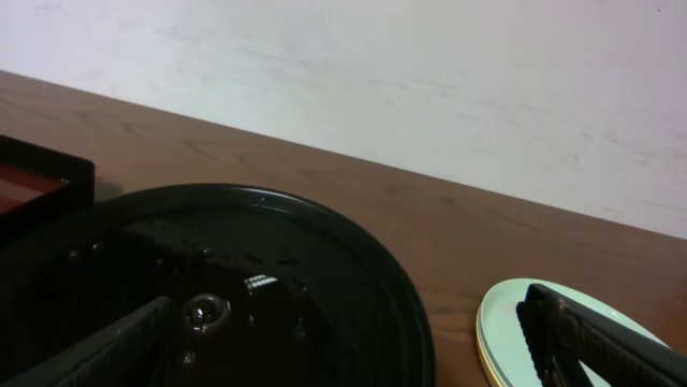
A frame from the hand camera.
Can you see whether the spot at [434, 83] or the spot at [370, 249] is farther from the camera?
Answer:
the spot at [434, 83]
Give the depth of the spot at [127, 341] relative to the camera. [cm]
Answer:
~7.5 centimetres
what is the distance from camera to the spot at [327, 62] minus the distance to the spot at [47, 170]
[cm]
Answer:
~17.6 centimetres
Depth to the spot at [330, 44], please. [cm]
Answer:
~55.3 centimetres
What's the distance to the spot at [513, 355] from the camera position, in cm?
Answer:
~29.2 centimetres
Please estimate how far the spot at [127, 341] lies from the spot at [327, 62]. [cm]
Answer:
~55.0 centimetres
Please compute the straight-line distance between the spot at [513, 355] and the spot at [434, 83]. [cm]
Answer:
~40.9 centimetres
